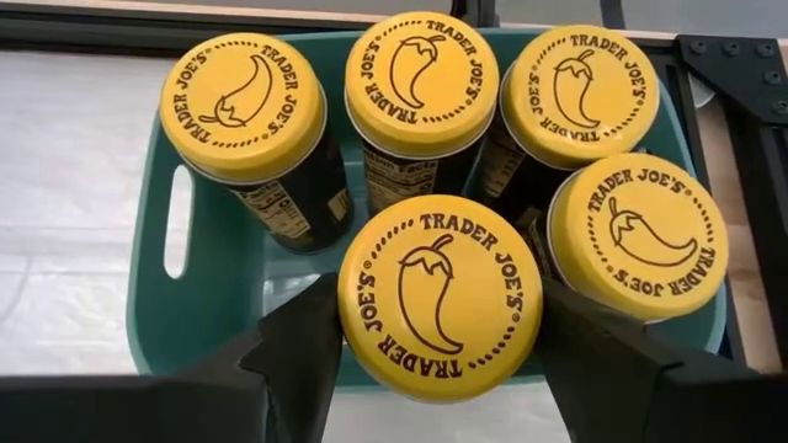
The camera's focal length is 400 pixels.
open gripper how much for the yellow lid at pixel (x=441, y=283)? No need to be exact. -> About 46 mm
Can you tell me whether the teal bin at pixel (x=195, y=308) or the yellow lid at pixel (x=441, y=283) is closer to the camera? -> The yellow lid
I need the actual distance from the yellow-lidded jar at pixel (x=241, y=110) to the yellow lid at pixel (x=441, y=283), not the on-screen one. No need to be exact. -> About 81 mm
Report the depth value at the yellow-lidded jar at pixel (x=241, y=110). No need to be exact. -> About 120 mm
